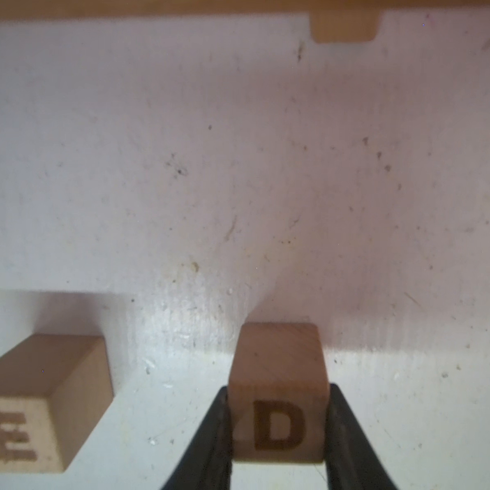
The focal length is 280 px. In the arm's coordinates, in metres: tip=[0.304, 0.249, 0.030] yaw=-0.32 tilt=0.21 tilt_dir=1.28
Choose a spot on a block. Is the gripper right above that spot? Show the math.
Block: at (30, 406)
Spot straight below the gripper: (285, 400)
Gap right in the picture: about -0.079 m
Gap up in the picture: about 0.006 m (measured parallel to the ground, though from here the point appears below the landing spot)
Picture right, in the arm's axes = (cos(yaw), sin(yaw)) = (cos(-0.32), sin(-0.32)) = (0.949, -0.315)
Picture up, in the arm's axes = (-sin(yaw), cos(yaw)) = (0.315, 0.949)
Move = gap right * picture right + gap up * picture up = -0.079 * (0.949, -0.315) + 0.006 * (0.315, 0.949) = (-0.073, 0.031) m
Goal = tip + move = (0.304, 0.249) + (-0.073, 0.031) = (0.231, 0.280) m
Distance to move = sqrt((-0.073)^2 + 0.031^2) = 0.079 m
Lined up (within 0.02 m)? 0.079 >= 0.02, so no
